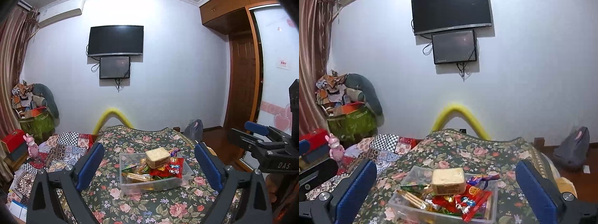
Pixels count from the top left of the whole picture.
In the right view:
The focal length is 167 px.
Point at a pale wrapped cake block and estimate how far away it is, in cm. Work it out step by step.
Location: (448, 180)
Edges: (430, 183), (466, 180)
Apparent size = √((466 − 430)² + (183 − 180)²) = 36 px
Real size ≈ 8.0 cm
Distance = focal length × real size / apparent size = 167 × 8.0 / 36 = 37.1 cm
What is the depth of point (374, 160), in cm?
106.4
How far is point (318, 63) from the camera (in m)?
1.599
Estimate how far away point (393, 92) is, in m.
1.750
